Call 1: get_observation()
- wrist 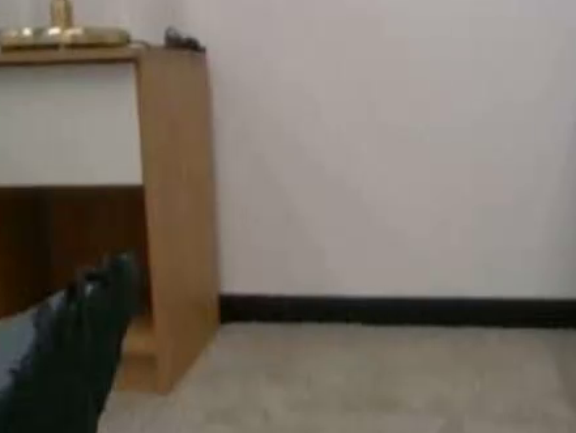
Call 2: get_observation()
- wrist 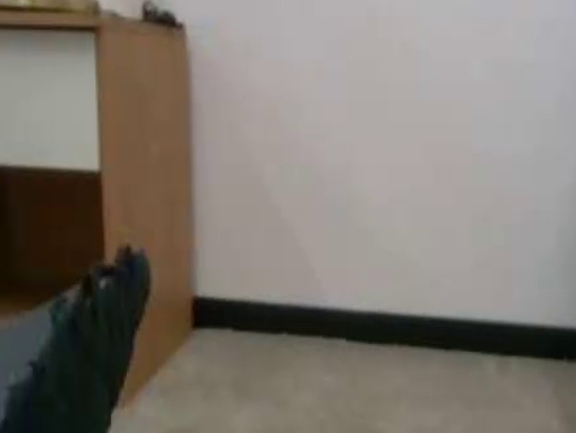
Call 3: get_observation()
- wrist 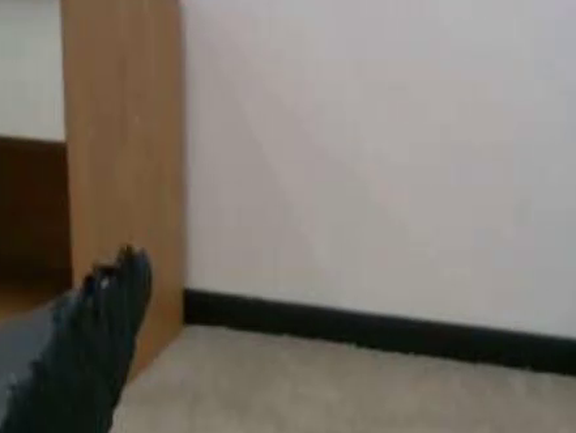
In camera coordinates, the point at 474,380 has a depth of 3ft.
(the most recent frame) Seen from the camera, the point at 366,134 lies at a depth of 3ft.
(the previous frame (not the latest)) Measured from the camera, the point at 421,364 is 4ft away.
